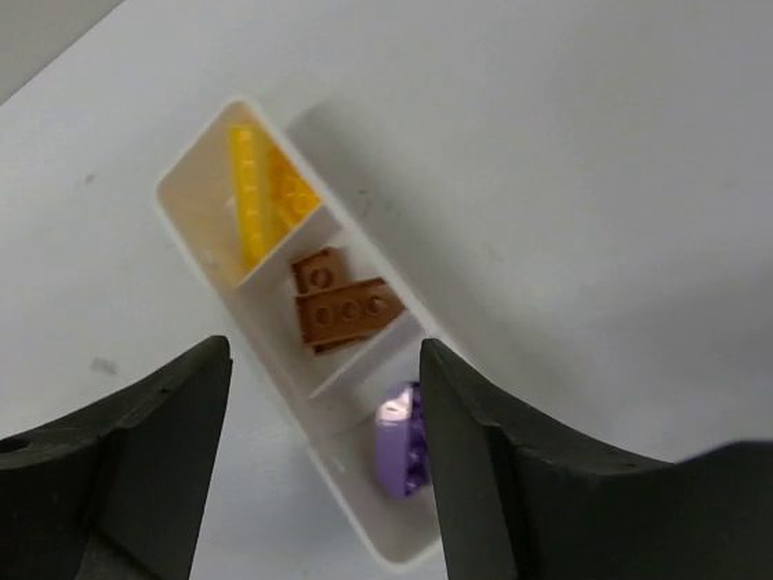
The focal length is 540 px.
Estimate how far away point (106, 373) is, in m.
0.439
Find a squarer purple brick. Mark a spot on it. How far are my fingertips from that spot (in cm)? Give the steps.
Where the fingertips would meet: at (322, 351), depth ≈ 14.9 cm
Squarer purple brick: at (400, 445), depth ≈ 29.2 cm
Forward = object depth - fingertip depth = 29.2 - 14.9 = 14.3 cm
Right of the fingertips ≈ 3.7 cm
Down from the fingertips ≈ 6.9 cm
Straight-line distance = √(forward² + right² + down²) = √(14.3² + 3.7² + 6.9²) = 16.3 cm
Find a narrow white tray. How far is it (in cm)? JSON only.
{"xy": [333, 392], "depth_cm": 32.3}
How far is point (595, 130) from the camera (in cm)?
29.9
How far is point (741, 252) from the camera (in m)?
0.263
